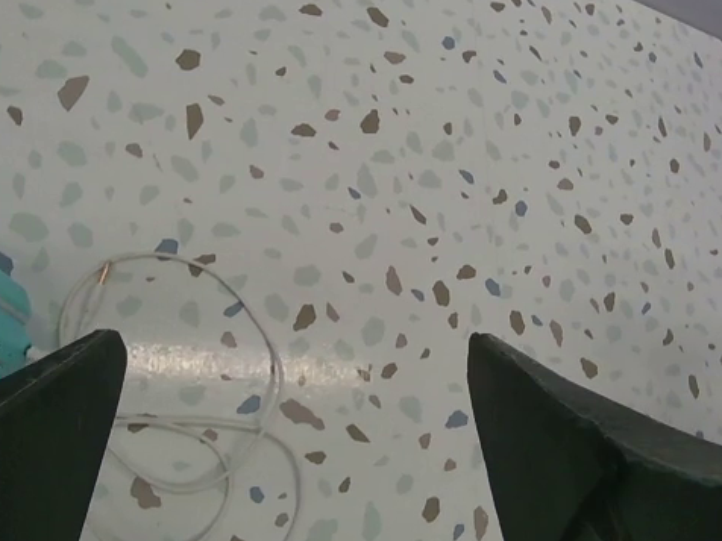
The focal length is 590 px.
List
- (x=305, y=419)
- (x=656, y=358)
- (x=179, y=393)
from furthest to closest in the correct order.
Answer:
1. (x=656, y=358)
2. (x=305, y=419)
3. (x=179, y=393)

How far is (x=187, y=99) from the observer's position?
0.377 meters

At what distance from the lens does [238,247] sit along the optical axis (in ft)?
1.208

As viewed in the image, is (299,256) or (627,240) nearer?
(299,256)

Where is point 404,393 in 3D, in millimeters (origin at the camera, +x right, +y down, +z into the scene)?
(28, 81, 399)

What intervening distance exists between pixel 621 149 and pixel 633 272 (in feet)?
0.421

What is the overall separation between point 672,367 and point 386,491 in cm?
31.1

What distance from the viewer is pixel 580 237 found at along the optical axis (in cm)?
52.5

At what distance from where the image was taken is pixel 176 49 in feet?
1.257

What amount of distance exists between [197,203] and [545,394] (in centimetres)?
29.9

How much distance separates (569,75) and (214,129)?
37.6 centimetres

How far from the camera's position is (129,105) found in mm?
357

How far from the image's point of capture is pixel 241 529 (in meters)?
0.326

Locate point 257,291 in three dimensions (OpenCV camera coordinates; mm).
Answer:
(-65, 13, 367)

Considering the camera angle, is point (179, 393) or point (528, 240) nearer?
point (179, 393)

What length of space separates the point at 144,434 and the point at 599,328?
37.1 cm

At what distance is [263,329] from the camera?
36.2 centimetres

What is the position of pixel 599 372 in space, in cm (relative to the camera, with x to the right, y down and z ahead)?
(19.3, 8.2, 49.2)

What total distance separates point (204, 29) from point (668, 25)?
0.576m

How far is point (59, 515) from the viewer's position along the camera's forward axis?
0.357 feet

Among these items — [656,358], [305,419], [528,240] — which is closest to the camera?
[305,419]

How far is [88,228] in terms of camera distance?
0.327m

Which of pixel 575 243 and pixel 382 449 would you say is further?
pixel 575 243
